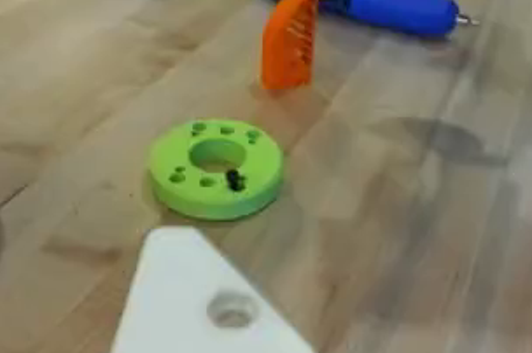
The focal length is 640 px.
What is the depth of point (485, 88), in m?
0.568
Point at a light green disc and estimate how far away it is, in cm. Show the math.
Location: (210, 145)
Endpoints: (149, 169), (282, 169)
Size in pixels = 282 − 149 = 133 px
Actual size ≈ 8.6 cm
Depth = focal length × actual size ÷ size in pixels = 640 × 8.6 ÷ 133 = 41.4 cm
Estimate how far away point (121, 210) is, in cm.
40.5
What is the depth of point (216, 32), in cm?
60.4
